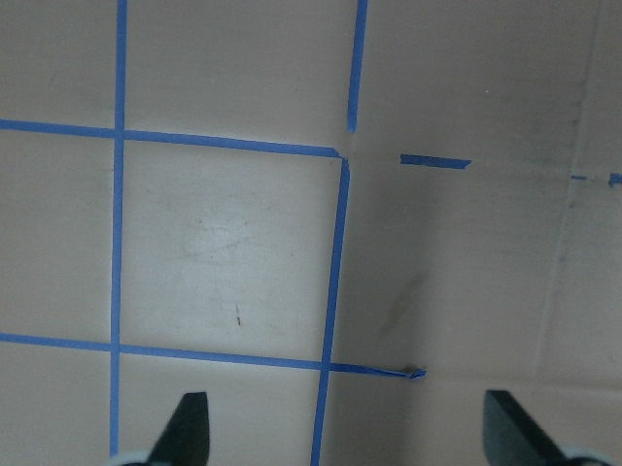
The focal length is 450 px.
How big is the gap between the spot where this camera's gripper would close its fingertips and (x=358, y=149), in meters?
0.342

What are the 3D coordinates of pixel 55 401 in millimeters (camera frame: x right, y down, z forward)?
(-301, 197, 520)

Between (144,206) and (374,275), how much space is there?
25.9cm

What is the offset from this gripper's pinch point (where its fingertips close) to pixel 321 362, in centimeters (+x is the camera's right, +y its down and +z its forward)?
(-0.5, 8.9, 34.8)

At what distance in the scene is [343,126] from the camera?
1.525ft

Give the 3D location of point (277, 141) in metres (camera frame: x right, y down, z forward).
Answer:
(-0.039, -0.095, 0.468)

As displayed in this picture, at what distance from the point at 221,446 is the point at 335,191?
1.073ft

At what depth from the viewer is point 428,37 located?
0.449 m

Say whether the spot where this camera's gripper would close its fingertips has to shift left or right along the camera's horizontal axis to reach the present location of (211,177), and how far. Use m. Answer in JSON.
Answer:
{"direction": "left", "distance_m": 0.121}

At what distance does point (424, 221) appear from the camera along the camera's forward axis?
0.480 meters

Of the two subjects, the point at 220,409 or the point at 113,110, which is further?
the point at 220,409

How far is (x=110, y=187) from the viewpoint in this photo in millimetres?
478

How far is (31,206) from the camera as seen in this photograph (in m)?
0.482

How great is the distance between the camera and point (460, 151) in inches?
18.40

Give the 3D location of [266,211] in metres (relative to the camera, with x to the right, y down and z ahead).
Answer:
(-0.052, -0.023, 0.481)

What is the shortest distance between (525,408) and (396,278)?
8.57 inches

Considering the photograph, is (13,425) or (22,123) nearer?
(22,123)

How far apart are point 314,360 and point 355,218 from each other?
0.168m

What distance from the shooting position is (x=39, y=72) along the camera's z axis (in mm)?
458

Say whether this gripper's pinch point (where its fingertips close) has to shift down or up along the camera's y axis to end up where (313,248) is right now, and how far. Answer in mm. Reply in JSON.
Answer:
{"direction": "up", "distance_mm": 42}

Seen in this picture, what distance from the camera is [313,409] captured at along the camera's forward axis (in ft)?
1.701

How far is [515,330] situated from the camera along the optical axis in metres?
0.500

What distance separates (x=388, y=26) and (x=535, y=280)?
0.310 meters

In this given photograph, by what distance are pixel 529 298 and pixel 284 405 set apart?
0.300m
